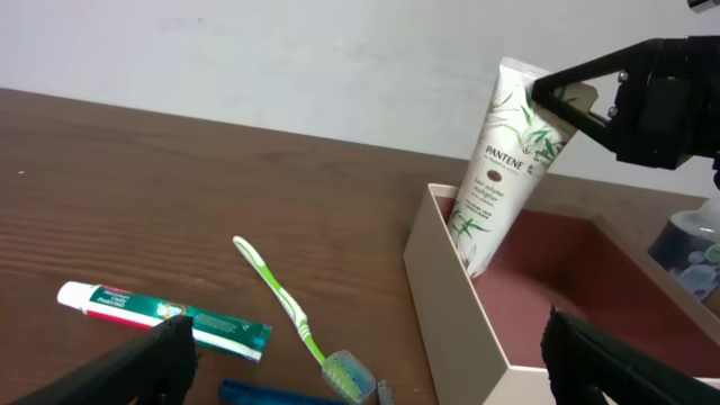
- If a flash went off at the camera, which object would its light reach last, the bottle at [683, 249] or the tube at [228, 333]?
- the bottle
- If you sort the tube and the bottle at [683, 249] by negative x ascending, which is at index 0, the tube or the bottle at [683, 249]?
- the bottle
- Would rotating the camera to the right push the tube further from the centre of view?
- yes
- With one ping from a sonar on the camera, would it pick up the echo off the tube after the one off the bottle at [683, 249]?
- no
- In OpenGL-style texture coordinates with v = 0 at the bottom of the image, which has the smaller v, the tube or the bottle at [683, 249]?
- the tube
- To crop the bottle at [683, 249] out of the photo while keeping the tube, which edge should you trim from: top or bottom?
- top
